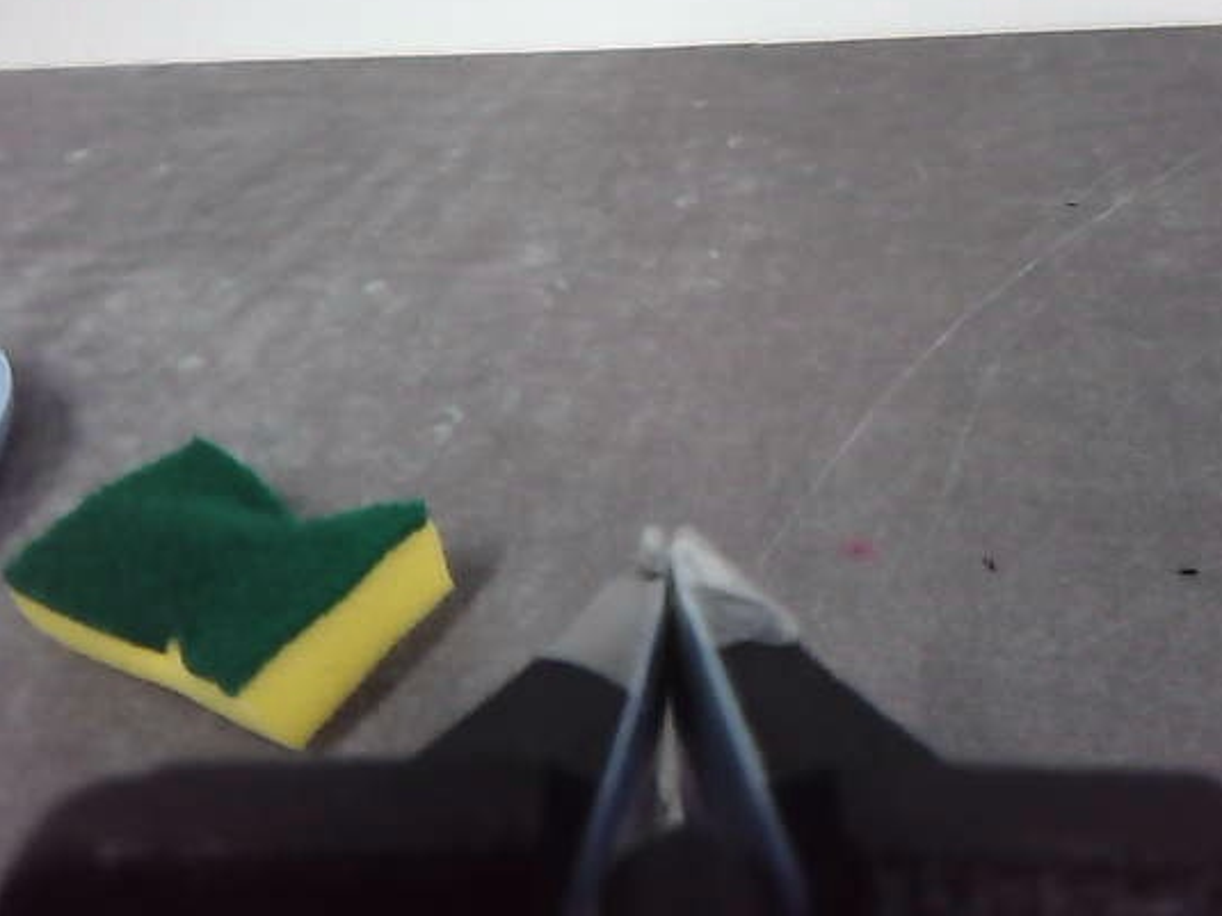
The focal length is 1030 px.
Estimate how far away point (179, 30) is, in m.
0.83
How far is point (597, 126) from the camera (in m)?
0.64
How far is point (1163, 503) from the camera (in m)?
0.32
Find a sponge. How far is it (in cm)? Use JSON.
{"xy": [183, 579], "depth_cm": 27.6}
